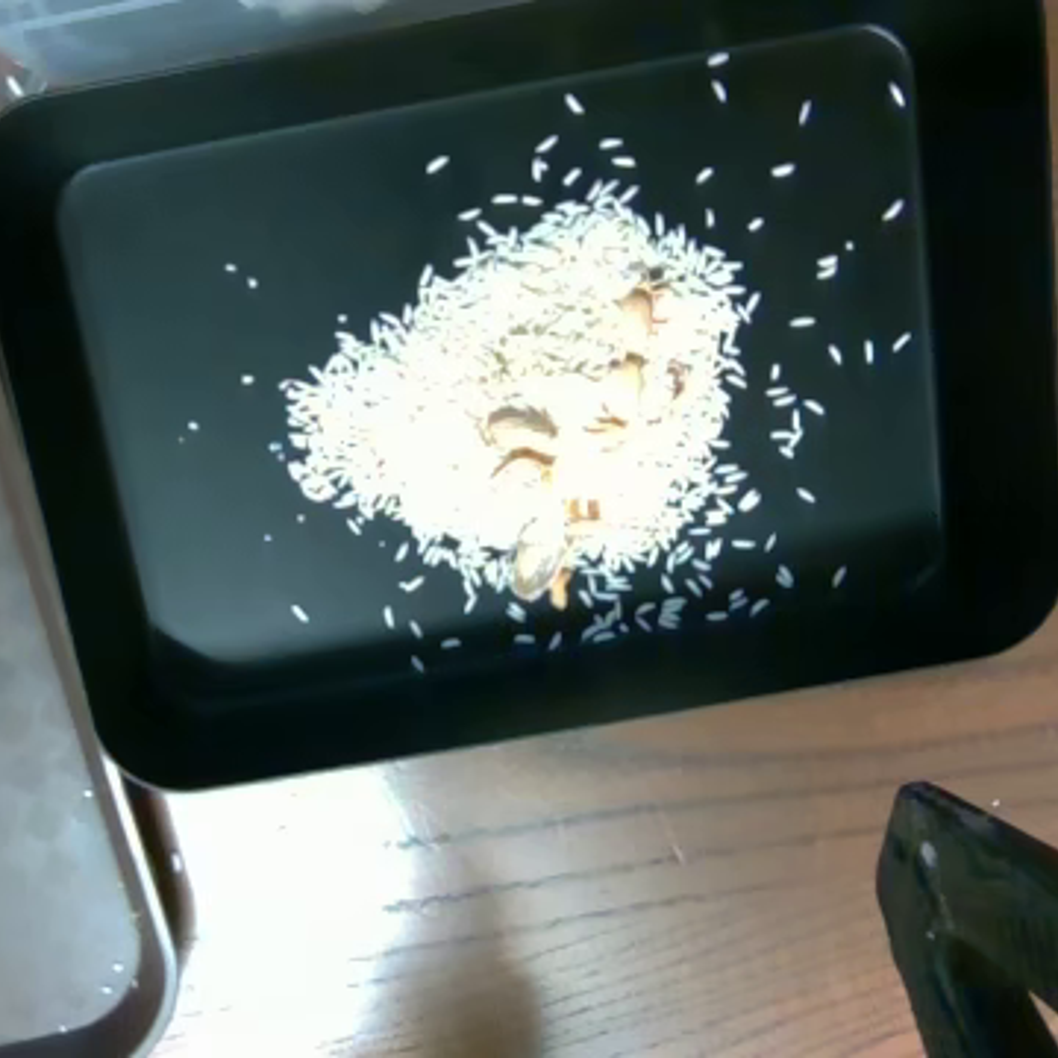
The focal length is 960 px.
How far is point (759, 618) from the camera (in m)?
0.30
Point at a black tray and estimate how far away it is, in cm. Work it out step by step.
Pixel: (154, 180)
Endpoints: (30, 457), (1049, 278)
Span in the image = sqrt((1049 - 30)**2 + (457 - 278)**2) = 1035 px
Physical span ~ 28.0 cm
Depth = focal length * physical span / span in the image = 960 * 28.0 / 1035 = 26.0 cm
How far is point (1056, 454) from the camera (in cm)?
25.9
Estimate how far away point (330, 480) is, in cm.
29.1
